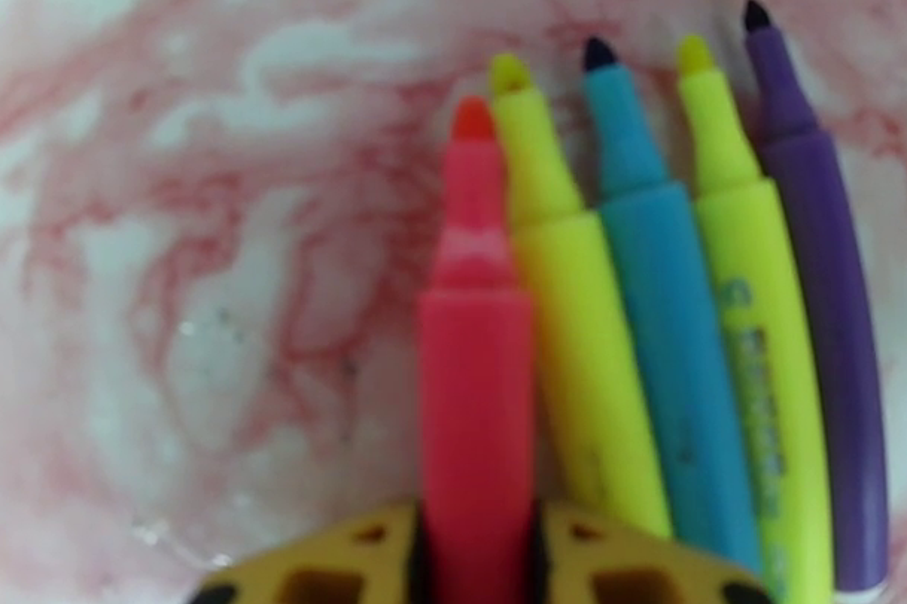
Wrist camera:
left or right: which way does the red pen @ (474, 308) go to reach the purple pen @ (797, 148)? -> right
Toward the purple pen @ (797, 148), does the red pen @ (474, 308) need to move up or down in the image? -> up
What direction should the gripper shift laterally to get closer to the yellow pen @ (739, 210)? -> right
which way does the red pen @ (474, 308) move in the image to get to the yellow pen @ (739, 210), up or down? -> up
